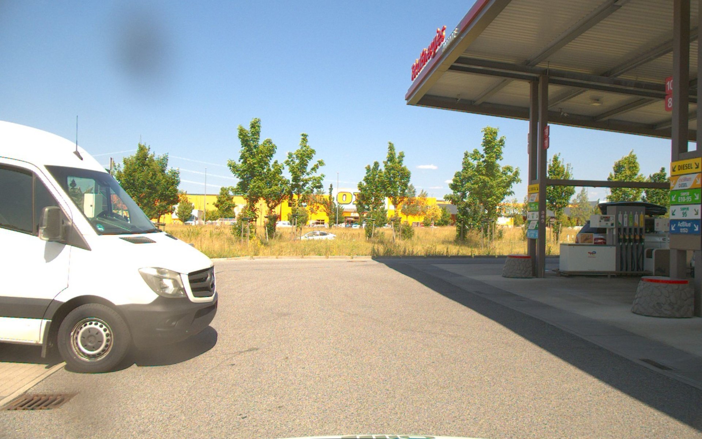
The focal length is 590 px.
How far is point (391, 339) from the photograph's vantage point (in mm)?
7884

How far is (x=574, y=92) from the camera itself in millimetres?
19600

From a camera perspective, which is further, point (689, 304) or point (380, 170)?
point (380, 170)

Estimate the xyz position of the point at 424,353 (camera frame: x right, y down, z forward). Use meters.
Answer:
(0.81, 1.58, 7.09)

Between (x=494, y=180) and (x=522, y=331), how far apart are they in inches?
944

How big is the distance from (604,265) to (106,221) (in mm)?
14742

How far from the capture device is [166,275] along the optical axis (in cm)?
630

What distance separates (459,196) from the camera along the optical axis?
3944 centimetres

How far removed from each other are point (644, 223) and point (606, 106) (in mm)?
5718

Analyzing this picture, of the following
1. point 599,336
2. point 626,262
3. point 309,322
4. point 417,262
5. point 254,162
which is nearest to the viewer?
point 599,336

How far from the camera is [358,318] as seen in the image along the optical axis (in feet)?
31.2

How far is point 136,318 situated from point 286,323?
322 centimetres

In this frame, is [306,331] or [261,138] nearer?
[306,331]

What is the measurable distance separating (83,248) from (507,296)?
9084 mm

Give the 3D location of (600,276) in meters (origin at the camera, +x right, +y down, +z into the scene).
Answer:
(7.09, 1.67, 17.19)

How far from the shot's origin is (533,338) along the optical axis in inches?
315

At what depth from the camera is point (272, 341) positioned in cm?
773

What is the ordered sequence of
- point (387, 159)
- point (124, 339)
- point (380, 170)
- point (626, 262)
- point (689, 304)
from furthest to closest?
point (380, 170)
point (387, 159)
point (626, 262)
point (689, 304)
point (124, 339)

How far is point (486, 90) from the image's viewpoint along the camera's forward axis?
21024mm

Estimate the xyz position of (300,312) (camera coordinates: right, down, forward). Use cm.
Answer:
(-95, 156, 1000)

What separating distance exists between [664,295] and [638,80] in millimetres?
9927

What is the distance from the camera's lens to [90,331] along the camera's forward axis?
605 cm

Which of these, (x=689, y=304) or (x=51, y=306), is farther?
(x=689, y=304)
